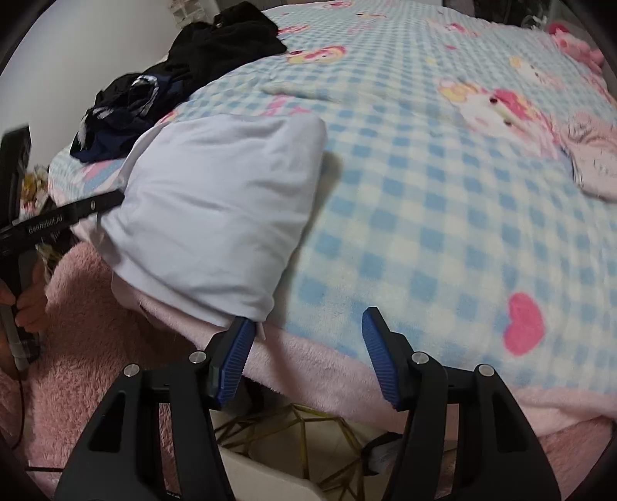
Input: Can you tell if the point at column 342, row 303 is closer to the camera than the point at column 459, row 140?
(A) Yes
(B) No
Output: A
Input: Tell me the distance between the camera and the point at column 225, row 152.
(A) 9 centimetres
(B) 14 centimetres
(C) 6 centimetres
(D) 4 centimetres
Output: B
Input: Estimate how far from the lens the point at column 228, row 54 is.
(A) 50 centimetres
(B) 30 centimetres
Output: B
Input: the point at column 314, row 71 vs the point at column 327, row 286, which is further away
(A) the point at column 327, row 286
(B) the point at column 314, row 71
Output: B
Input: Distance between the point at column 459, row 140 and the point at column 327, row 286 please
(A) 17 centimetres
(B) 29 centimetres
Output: A
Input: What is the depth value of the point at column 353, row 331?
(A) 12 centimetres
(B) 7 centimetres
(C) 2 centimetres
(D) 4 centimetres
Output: A
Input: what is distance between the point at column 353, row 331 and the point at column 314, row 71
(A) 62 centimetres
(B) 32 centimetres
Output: B
